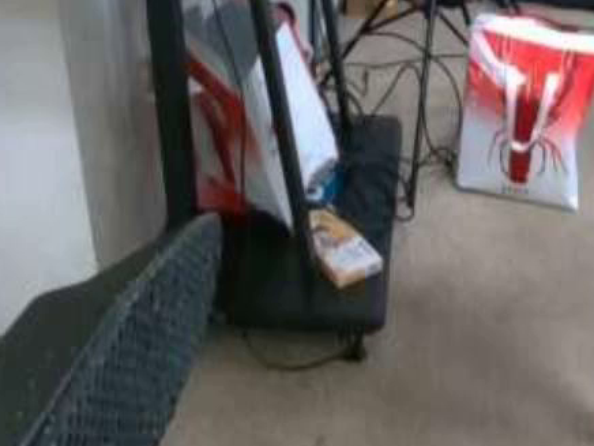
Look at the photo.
Prompt: how about the black rack at column 303, row 273, is it farther than 500 mm from the camera
Yes or no?
Response: yes

Prompt: how about the spot at pixel column 115, row 87, is it farther than 1800 mm from the camera
Yes or no?
Response: no

Prompt: how about the spot at pixel column 132, row 168, is it farther than 790 mm from the camera
Yes or no?
Response: yes

